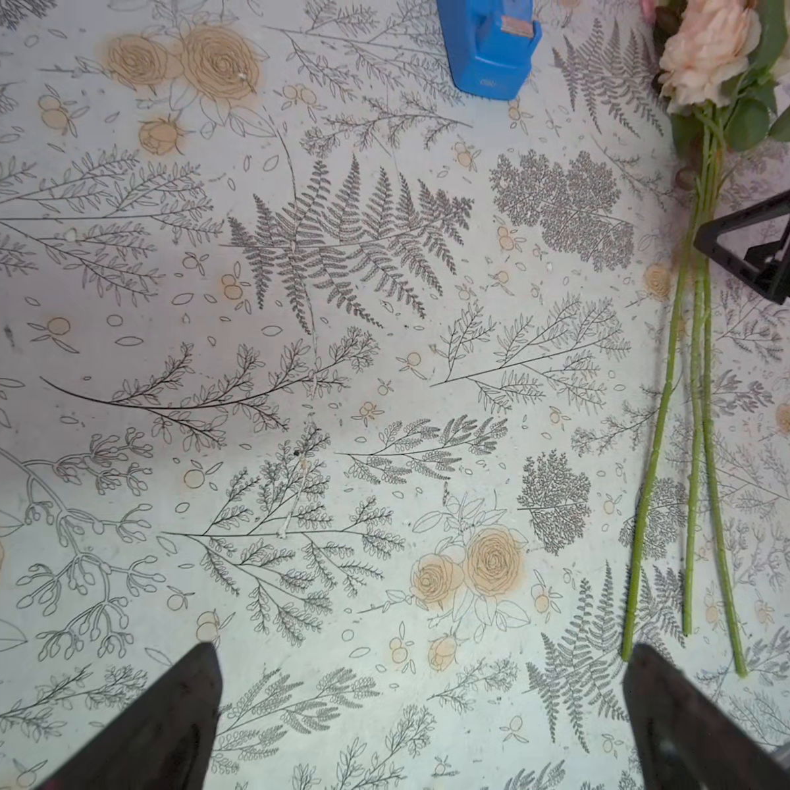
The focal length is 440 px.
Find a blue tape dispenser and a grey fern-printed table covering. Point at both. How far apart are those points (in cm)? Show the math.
Blue tape dispenser: at (489, 28), depth ≈ 26.8 cm
Grey fern-printed table covering: at (239, 303), depth ≈ 23.2 cm
Difference across the image ≈ 21.4 cm
Depth difference = 26.8 - 23.2 = 3.6 cm
Straight-line distance = sqrt(difference across the image^2 + depth difference^2) = sqrt(21.4^2 + 3.6^2) = 21.7 cm
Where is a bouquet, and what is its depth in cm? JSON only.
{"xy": [730, 45], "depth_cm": 30.9}
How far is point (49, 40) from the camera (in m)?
0.213
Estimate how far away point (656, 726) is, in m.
0.085
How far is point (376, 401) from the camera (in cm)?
25.3
